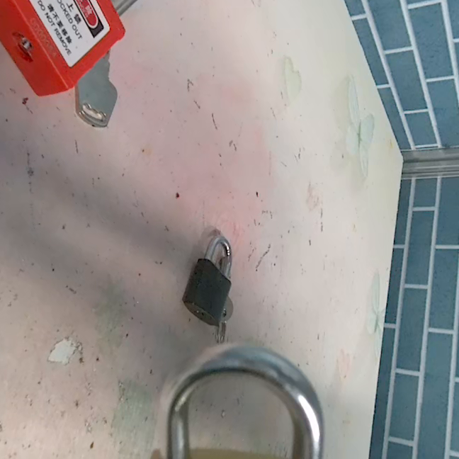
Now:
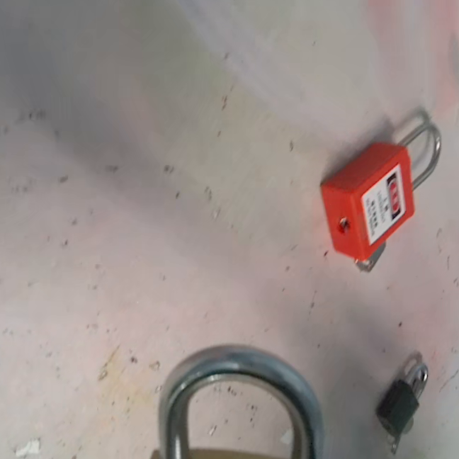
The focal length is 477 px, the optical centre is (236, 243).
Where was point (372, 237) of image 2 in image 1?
[70, 57]
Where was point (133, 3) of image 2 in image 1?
out of view
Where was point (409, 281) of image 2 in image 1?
[171, 142]
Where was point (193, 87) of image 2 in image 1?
out of view
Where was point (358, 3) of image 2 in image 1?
out of view
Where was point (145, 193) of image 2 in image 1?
out of view
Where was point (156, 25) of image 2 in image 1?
out of view
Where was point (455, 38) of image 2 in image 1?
out of view
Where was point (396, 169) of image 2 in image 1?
out of view
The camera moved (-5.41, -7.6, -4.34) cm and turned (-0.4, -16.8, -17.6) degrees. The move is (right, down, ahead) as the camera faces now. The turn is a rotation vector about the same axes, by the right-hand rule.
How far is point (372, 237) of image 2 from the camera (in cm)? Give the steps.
Match in image 1: (70, 57)
Lens distortion: small, but non-square pixels can throw off triangulation
Estimated depth ≈ 24.0 cm
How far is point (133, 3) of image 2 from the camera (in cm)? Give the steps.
Match in image 1: out of view, so can't triangulate
Estimated depth ≈ 15.7 cm
